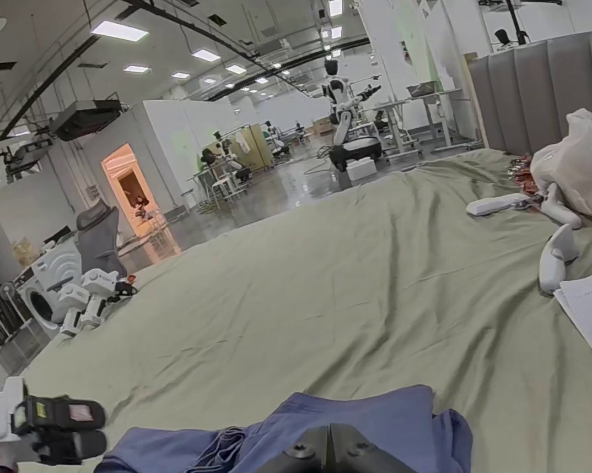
> Find the distance between the point at 166,155 and the camera. Give it in meters. Format: JSON
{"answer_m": 6.79}
> which is nearer, the point at 419,39 or the point at 321,59
Format: JSON
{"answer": "point at 419,39"}
> Along the viewing direction, how far away is the point at 453,50 (meters)? Format: JSON
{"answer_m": 2.88}
> depth of the point at 348,148
Give it in meters. Format: JSON
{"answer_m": 4.05}
